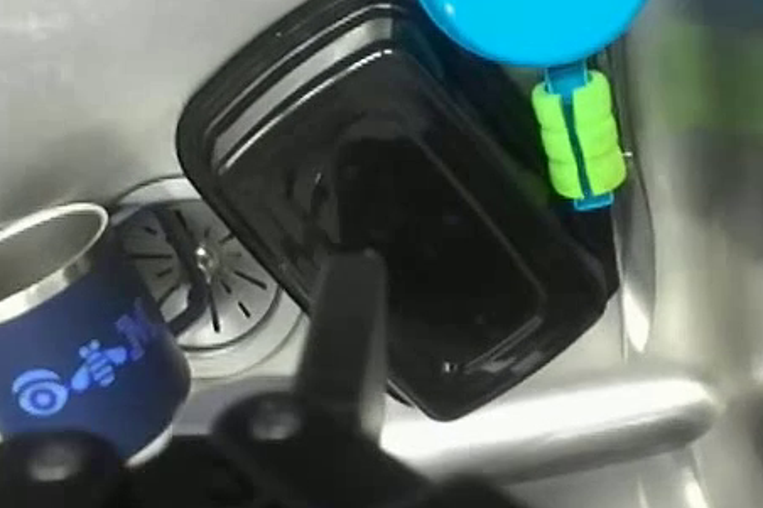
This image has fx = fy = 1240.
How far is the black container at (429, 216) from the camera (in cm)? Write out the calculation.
Physical size ≈ 21.6 cm
Edge pixels: (263, 31), (512, 388)
Size in pixels = sqrt((512 - 263)^2 + (388 - 31)^2) = 435 px
Distance = focal length * physical size / size in pixels = 1240 * 21.6 / 435 = 61.6 cm
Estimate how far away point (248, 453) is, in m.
0.111
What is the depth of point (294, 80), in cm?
55.1
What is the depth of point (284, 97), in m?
0.550
